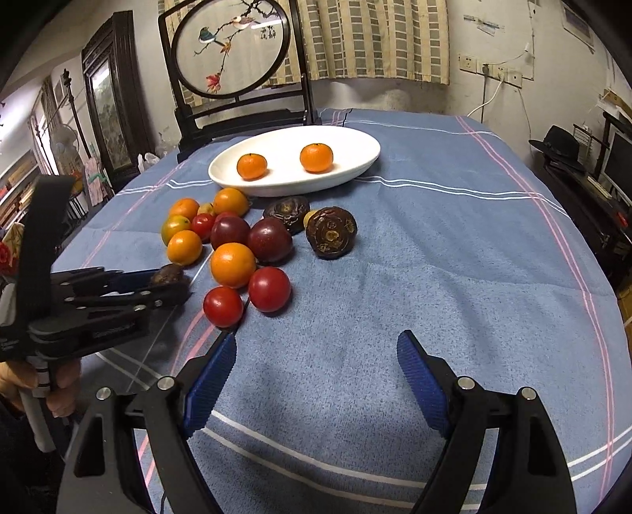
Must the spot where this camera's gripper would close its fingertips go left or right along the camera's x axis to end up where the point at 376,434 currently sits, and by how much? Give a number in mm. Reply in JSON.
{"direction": "right", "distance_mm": 31}

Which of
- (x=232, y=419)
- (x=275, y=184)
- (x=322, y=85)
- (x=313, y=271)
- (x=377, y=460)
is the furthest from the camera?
(x=322, y=85)

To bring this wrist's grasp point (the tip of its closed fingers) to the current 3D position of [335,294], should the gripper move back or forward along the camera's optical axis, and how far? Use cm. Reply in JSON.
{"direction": "forward", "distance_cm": 4.9}

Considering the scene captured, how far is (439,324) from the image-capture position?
146 millimetres

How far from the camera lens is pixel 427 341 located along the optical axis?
141 mm

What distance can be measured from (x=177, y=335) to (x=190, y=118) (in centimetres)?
59.7

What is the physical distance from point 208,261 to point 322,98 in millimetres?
1116

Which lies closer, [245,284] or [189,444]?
[189,444]

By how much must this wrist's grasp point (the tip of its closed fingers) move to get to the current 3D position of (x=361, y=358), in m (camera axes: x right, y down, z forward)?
(0.026, 0.019, 0.012)

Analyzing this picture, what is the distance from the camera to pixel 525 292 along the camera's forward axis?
0.14m

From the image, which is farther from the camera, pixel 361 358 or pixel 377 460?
pixel 361 358

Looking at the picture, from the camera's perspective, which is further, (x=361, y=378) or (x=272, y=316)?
(x=272, y=316)

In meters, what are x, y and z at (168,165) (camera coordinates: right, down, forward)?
(-0.385, -0.268, 0.503)

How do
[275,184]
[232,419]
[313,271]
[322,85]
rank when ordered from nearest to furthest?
1. [232,419]
2. [313,271]
3. [275,184]
4. [322,85]

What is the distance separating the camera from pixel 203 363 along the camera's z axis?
81 mm

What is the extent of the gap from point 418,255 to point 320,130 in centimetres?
33.2

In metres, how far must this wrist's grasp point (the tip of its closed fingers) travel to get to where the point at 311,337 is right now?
0.03

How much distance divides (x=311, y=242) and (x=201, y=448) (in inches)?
6.76

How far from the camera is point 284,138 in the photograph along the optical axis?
40.9 centimetres

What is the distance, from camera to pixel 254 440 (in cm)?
10.8

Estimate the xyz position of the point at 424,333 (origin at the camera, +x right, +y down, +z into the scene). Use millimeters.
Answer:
(70, 42, 145)

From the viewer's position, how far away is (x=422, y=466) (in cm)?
8.8

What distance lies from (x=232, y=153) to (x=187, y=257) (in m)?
0.25

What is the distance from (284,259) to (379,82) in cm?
110.9

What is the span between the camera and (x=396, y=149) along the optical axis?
365 mm

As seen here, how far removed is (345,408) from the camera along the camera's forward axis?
12.1 centimetres

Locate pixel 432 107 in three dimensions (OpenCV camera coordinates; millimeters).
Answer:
(539, -754, 860)
